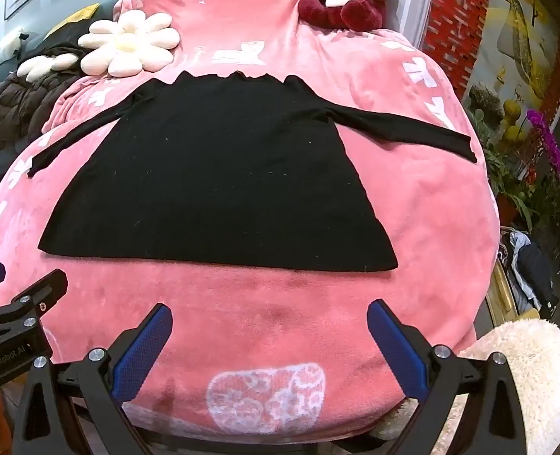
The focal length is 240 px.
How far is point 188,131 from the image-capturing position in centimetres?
31.4

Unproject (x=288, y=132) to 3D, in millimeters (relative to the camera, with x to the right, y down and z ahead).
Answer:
(14, -143, 340)

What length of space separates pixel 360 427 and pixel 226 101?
52.4cm

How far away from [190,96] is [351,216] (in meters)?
0.383

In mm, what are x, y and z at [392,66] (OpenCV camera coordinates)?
(346, -485, 542)

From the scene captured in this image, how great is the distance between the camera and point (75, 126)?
1.342 feet

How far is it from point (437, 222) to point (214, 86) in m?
0.506

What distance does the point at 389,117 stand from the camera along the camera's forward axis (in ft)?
1.506

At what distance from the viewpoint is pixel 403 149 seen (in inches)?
16.92

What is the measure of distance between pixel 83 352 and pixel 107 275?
0.286ft

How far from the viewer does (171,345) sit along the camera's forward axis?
0.564 feet

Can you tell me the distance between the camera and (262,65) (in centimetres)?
73.8

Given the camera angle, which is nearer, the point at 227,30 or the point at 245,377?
the point at 245,377

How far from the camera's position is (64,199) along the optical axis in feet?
0.724

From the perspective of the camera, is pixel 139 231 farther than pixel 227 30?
No

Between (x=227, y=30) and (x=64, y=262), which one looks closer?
(x=64, y=262)

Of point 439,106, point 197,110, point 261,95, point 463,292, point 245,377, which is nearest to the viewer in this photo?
point 245,377

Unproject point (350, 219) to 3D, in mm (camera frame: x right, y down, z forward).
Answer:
(79, -9, 258)

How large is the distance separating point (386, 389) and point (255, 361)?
0.133 m

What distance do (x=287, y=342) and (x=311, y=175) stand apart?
0.192 meters

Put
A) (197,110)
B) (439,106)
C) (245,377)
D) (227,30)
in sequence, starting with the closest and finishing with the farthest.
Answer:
(245,377), (197,110), (439,106), (227,30)

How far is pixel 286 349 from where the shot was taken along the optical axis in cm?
18.7

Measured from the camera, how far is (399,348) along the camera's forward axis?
75mm
